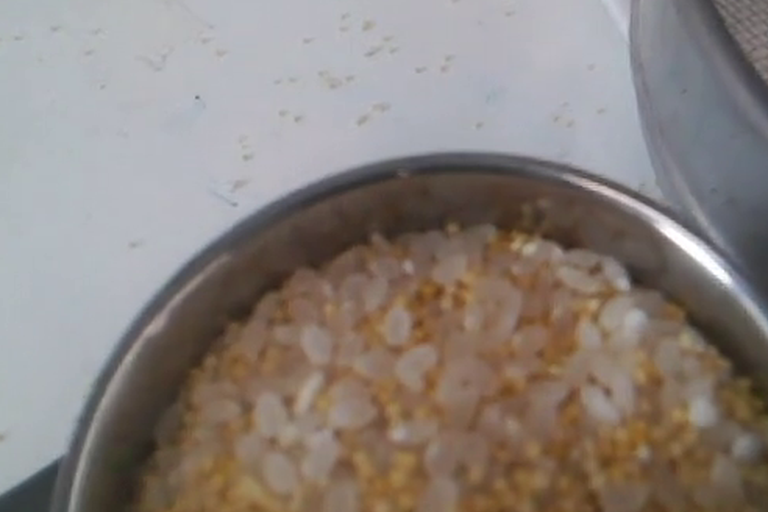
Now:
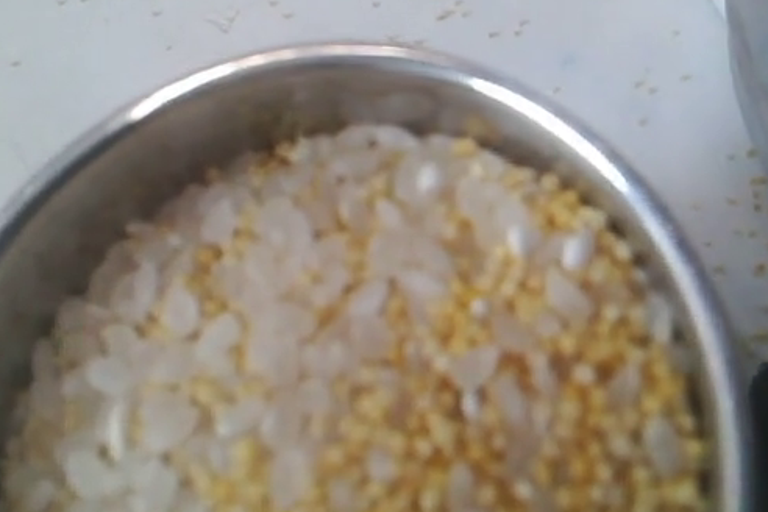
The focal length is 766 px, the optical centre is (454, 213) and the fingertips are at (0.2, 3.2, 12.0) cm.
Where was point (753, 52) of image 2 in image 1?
[651, 91]
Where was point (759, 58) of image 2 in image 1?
[657, 94]
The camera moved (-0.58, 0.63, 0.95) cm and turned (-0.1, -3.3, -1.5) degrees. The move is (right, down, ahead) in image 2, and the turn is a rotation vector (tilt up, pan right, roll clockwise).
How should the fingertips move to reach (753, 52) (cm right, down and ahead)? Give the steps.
In image 1: (651, 91)
Lens distortion: small
With the camera's turn undone = (651, 91) rotated by (0.1, 3.3, 1.5) degrees = (702, 93)
Disparity in x = 702 − 753 = -51 px
Pixels from centre = 702 − 454 = 248 px
Depth = (focal length × move right − pixels from centre × move ahead) ÷ disparity = (766 × (-0.58) − 248 × 0.95) ÷ (-51) = (-444.28 − 235.6) ÷ (-51) = -679.88 ÷ (-51) = 13.3 cm
Right of the camera = (x − centre x) × depth ÷ focal length = (753 − 454) × 13.3 ÷ 766 = 5.2 cm
Down from the camera = (y − centre y) × depth ÷ focal length = (52 − 213) × 13.3 ÷ 766 = -2.8 cm
From the fingertips = (right, down, depth) − fingertips = (5.2, -2.8, 13.3) − (0.2, 3.2, 12.0) = (5.0, -6.0, 1.3) cm
Between the fingers? no
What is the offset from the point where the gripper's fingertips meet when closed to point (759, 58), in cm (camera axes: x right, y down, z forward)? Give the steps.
In image 1: (657, 94)
Lens distortion: small
With the camera's turn undone = (657, 94) rotated by (0.1, 3.3, 1.5) degrees = (708, 97)
Disparity in x = 708 − 759 = -51 px
Pixels from centre = 708 − 454 = 254 px
Depth = (focal length × move right − pixels from centre × move ahead) ÷ disparity = (766 × (-0.58) − 254 × 0.95) ÷ (-51) = (-444.28 − 241.3) ÷ (-51) = -685.58 ÷ (-51) = 13.4 cm
Right of the camera = (x − centre x) × depth ÷ focal length = (759 − 454) × 13.4 ÷ 766 = 5.3 cm
Down from the camera = (y − centre y) × depth ÷ focal length = (58 − 213) × 13.4 ÷ 766 = -2.7 cm
From the fingertips = (right, down, depth) − fingertips = (5.3, -2.7, 13.4) − (0.2, 3.2, 12.0) = (5.1, -5.9, 1.4) cm
Between the fingers? no
